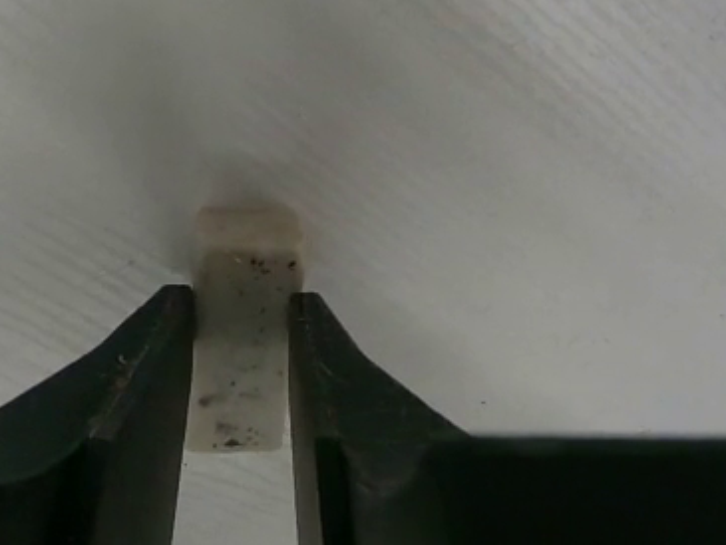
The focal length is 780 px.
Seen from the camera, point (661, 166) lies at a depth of one hundred fifty-seven millimetres.
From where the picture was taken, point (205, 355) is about one hundred forty-eight millimetres away.
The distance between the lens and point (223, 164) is one hundred thirty-nine millimetres.
